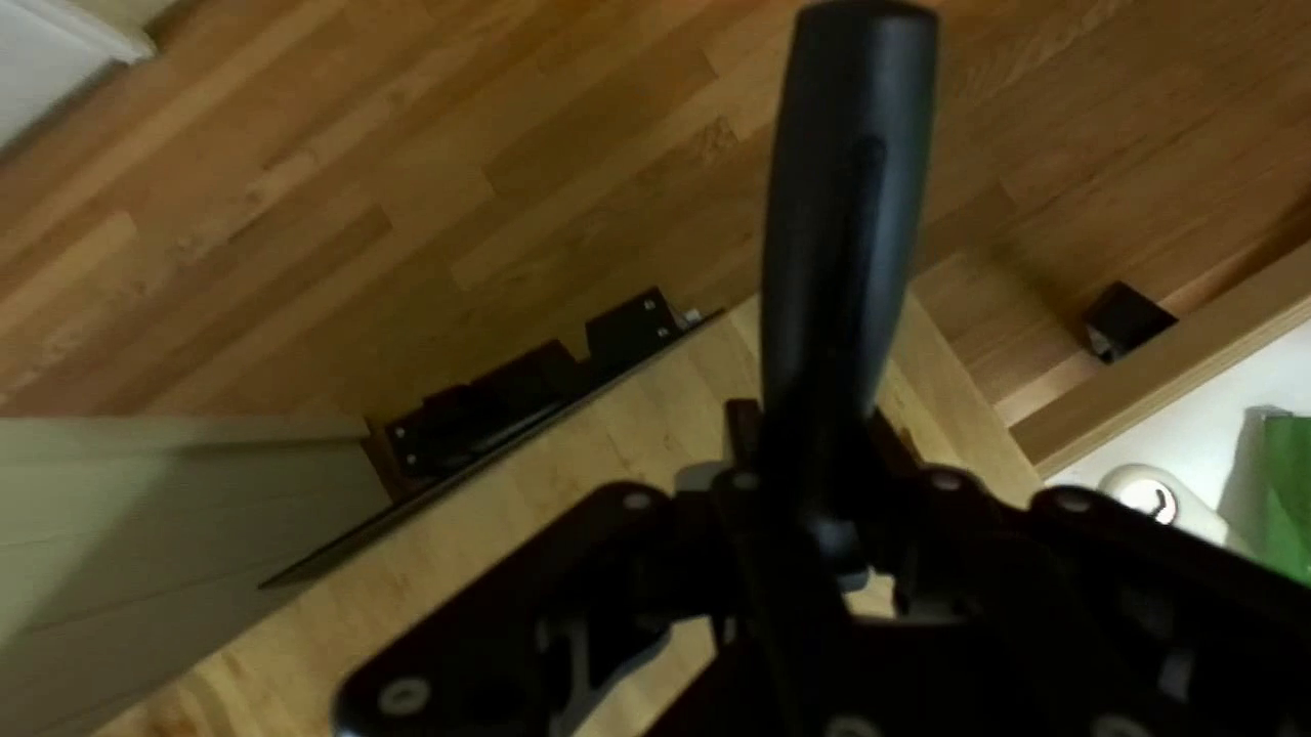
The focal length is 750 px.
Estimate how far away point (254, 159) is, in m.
1.43
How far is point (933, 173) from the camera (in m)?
1.20
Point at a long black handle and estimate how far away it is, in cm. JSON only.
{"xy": [857, 88], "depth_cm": 11.3}
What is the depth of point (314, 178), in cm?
140.2
